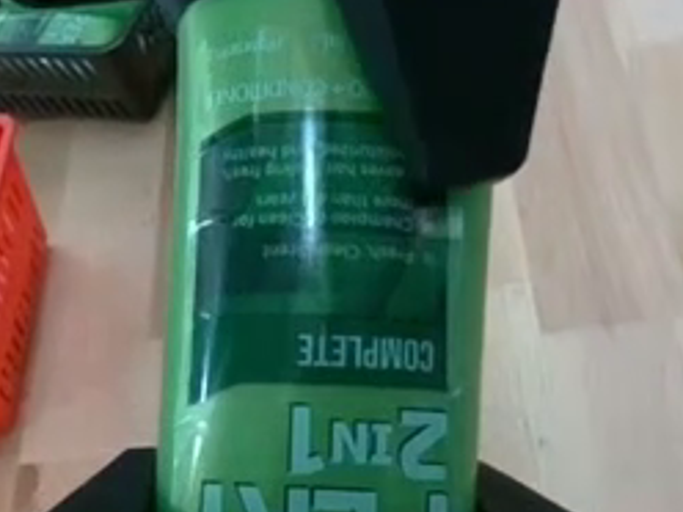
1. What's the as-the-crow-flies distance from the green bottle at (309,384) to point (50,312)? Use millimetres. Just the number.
264
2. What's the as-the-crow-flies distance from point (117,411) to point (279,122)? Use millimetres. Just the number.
223
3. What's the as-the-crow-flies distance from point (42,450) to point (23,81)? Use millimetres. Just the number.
164
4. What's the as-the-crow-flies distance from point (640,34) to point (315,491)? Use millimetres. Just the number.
301
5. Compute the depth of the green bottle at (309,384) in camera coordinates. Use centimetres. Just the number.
8.4
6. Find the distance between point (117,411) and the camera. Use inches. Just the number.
11.5
